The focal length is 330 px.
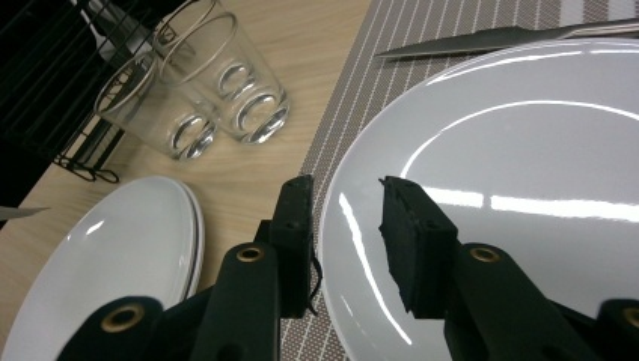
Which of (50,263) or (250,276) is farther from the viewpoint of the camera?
(50,263)

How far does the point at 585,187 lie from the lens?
0.478ft

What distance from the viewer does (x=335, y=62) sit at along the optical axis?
0.294 m

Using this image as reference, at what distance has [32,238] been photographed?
41.0cm

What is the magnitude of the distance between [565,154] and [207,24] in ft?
0.859

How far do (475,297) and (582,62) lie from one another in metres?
0.173

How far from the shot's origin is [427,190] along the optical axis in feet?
0.598

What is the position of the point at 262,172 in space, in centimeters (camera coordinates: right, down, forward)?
(-4.5, -0.6, 26.4)

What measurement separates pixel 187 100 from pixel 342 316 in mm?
188

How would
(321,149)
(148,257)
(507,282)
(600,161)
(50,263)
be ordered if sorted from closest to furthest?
1. (507,282)
2. (600,161)
3. (321,149)
4. (148,257)
5. (50,263)

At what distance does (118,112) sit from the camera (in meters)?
0.263

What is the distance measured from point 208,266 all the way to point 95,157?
26.1cm

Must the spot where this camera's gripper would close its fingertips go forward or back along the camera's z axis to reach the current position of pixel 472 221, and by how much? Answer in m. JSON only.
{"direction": "forward", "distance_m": 0.050}

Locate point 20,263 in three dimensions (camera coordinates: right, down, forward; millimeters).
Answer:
(-358, 101, 391)

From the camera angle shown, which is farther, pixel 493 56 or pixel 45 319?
pixel 45 319

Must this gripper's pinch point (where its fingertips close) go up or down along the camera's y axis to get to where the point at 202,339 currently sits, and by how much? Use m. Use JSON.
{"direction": "down", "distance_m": 0.018}

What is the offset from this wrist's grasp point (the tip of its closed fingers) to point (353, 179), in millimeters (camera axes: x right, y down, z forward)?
(12, -7, 86)

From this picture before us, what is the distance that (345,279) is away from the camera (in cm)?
16.9

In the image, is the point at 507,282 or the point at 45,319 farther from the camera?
the point at 45,319

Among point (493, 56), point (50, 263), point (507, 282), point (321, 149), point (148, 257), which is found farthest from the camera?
point (50, 263)

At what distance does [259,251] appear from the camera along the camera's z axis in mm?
72

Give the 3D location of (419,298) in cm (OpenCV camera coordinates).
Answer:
(2.2, 2.6, 7.3)

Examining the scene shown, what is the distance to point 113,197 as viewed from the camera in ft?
1.034

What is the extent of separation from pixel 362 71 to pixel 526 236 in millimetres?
178

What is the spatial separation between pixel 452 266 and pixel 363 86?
0.213m

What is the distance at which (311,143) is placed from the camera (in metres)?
0.254

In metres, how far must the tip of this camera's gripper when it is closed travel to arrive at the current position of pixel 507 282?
0.059
